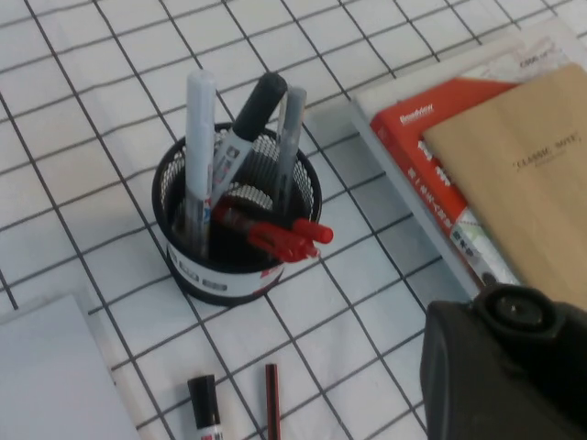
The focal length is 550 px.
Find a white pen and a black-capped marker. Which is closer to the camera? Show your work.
White pen: at (200, 133), depth ~ 28.2 cm
Black-capped marker: at (203, 387), depth ~ 33.7 cm
Compare the depths: 28.2 < 33.7
Closer to the camera: white pen
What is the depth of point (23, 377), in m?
0.334
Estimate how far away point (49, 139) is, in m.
0.395
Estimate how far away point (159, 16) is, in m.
0.450
